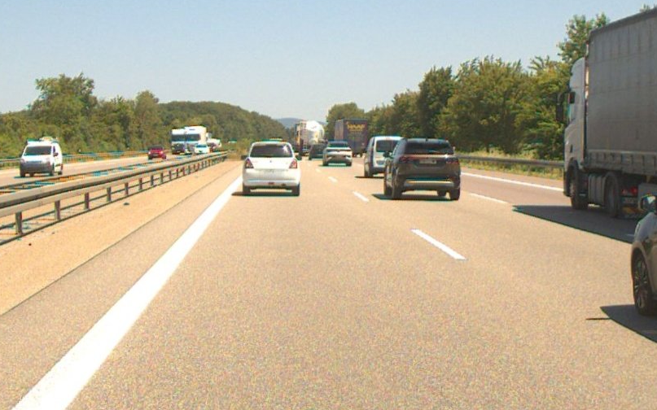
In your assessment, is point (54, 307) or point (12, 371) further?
point (54, 307)

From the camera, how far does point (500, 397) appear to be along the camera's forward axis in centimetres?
808

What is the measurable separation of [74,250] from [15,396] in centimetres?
1058

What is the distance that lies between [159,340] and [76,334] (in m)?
0.74

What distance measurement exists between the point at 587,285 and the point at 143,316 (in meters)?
5.36

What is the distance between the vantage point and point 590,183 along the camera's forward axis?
31.1m

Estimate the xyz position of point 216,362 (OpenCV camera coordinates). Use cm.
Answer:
(-79, 105, 926)

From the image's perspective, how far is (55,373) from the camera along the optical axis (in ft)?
28.7

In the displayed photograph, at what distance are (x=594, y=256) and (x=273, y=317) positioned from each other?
7948 mm

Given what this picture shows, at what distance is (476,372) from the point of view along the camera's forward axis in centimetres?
893

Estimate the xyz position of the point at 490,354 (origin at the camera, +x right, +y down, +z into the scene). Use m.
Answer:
(1.19, 1.04, 9.74)

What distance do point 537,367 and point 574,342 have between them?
1265 mm

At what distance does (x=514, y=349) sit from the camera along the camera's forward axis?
10.0 metres

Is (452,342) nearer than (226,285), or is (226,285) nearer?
(452,342)

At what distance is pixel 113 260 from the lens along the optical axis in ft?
56.0

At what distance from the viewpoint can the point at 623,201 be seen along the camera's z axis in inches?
1115

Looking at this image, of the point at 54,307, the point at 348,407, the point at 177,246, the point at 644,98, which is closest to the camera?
the point at 348,407

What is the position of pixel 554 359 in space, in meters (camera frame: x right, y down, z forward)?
(1.62, 1.06, 9.50)

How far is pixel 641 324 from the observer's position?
1153 cm

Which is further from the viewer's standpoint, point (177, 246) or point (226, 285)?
point (177, 246)

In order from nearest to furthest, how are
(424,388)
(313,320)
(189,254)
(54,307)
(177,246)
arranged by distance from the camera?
1. (424,388)
2. (313,320)
3. (54,307)
4. (189,254)
5. (177,246)

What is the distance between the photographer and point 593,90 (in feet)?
102

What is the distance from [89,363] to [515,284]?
6481 mm
